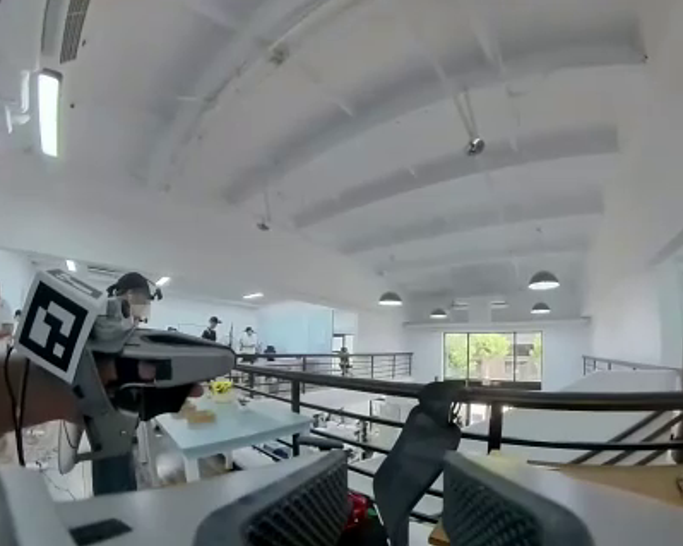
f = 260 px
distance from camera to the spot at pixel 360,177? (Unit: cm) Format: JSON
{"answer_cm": 391.6}

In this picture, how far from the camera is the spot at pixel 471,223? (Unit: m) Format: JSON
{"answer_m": 4.413}

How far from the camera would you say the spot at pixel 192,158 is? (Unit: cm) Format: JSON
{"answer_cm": 334.9}

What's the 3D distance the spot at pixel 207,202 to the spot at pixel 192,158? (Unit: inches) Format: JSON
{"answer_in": 42.1}

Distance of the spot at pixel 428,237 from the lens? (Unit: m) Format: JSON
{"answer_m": 4.923}

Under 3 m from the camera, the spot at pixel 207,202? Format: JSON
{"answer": false}

